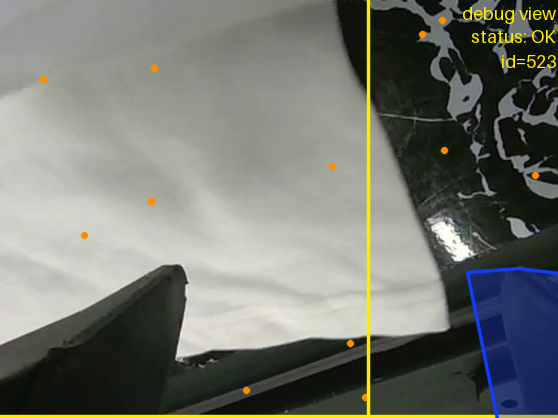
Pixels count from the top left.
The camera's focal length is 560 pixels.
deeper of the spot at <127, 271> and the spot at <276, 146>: the spot at <127, 271>
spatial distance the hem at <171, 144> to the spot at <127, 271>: 2.4 inches
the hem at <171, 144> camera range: 6.4 inches
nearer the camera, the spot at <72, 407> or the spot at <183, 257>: the spot at <72, 407>
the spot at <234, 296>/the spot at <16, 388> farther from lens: the spot at <234, 296>
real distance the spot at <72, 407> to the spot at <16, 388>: 0.6 inches
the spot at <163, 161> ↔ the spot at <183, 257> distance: 1.6 inches
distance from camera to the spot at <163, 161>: 6.6 inches
